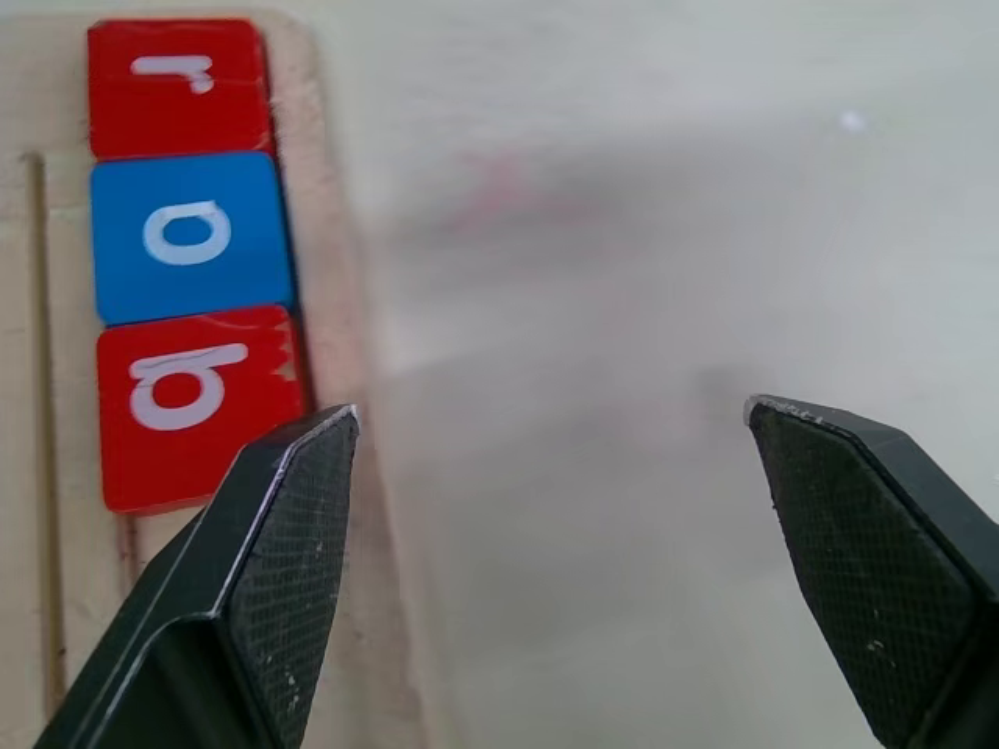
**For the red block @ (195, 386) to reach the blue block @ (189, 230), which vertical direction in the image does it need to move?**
up

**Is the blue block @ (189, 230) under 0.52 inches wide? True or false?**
false

